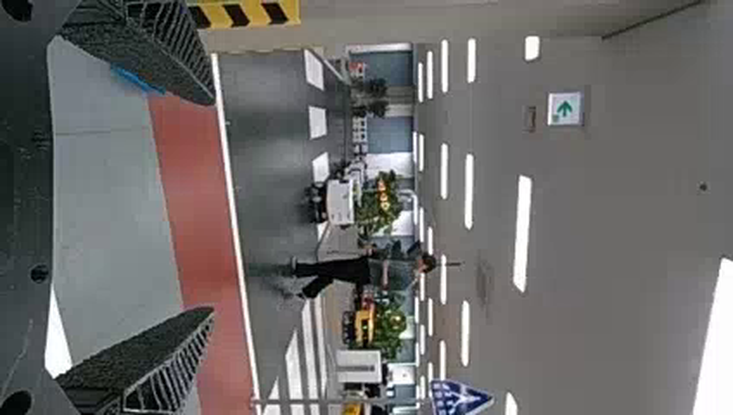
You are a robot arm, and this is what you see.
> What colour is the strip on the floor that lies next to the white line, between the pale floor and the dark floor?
The strip next to the white line is red.
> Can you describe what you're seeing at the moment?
The view is turned on its side and shows a person walking through a large indoor space with a road-like floor, plants, ceiling lights and signs, with two dark ridged gripper fingers at the edge.
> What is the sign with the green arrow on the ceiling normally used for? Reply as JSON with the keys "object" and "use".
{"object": "sign with a green arrow", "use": "showing people which way to go, such as towards an exit"}
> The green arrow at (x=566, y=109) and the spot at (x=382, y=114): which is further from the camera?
The spot at (x=382, y=114).
